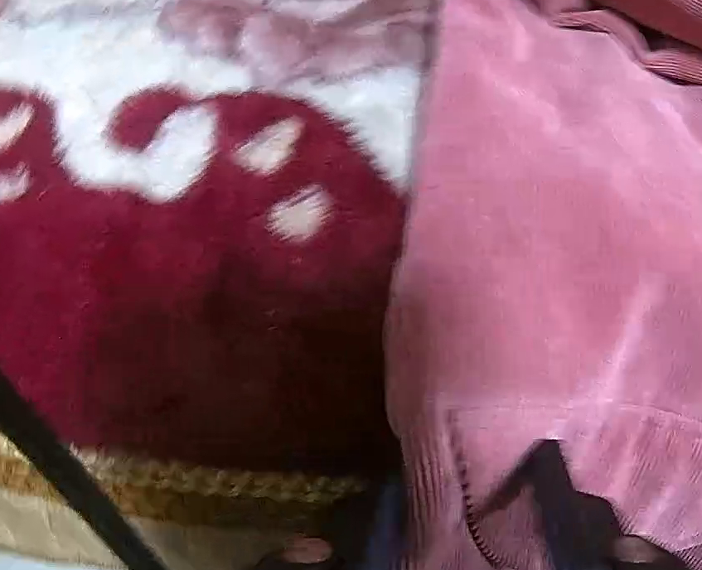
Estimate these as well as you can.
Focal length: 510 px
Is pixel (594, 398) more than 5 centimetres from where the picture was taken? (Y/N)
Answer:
Y
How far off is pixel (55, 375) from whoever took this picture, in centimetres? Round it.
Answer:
12 centimetres.
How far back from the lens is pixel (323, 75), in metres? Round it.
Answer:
It's 0.16 metres away.
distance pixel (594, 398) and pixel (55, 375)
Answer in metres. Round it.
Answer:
The distance is about 0.14 metres.
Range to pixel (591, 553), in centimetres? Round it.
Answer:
About 7 centimetres.
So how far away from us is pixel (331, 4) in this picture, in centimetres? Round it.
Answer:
Its depth is about 19 centimetres.
